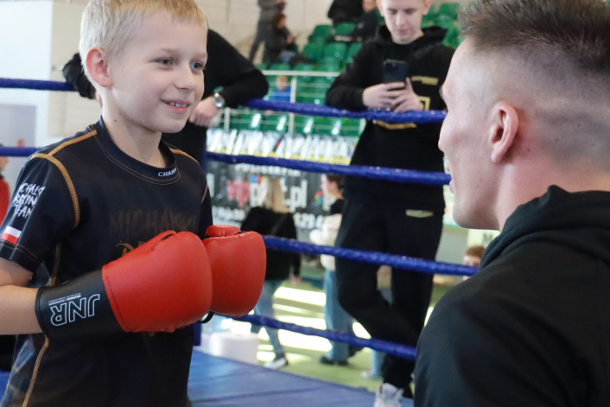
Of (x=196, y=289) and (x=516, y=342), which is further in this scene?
(x=196, y=289)

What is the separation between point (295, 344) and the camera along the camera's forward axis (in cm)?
627

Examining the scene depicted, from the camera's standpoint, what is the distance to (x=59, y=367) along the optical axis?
1.45 metres

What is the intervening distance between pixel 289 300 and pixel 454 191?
6.93m

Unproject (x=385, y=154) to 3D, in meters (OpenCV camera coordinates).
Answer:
(0.28, -0.17, 3.00)

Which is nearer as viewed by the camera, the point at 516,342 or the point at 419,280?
the point at 516,342

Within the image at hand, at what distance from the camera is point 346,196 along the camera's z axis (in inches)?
119

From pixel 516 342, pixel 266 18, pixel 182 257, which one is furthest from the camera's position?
pixel 266 18

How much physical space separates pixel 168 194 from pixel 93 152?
162 millimetres

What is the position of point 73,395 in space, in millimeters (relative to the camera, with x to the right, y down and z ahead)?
(-399, 330, 1435)

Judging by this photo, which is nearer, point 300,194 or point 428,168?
point 428,168

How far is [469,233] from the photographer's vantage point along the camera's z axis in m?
8.68

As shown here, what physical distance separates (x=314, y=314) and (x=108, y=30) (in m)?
5.77

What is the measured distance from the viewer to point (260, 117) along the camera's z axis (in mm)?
10799

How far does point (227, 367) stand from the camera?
3.41 metres

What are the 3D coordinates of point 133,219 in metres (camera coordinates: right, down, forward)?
(-0.31, 0.03, 1.51)

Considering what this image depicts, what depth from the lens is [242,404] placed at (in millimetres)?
2966

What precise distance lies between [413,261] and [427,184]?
0.28 metres

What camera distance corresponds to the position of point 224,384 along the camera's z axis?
3.18 meters

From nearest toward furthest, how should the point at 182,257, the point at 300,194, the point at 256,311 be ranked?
the point at 182,257, the point at 256,311, the point at 300,194

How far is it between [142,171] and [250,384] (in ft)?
5.97

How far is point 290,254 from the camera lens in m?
5.57

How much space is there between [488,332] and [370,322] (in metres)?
2.21
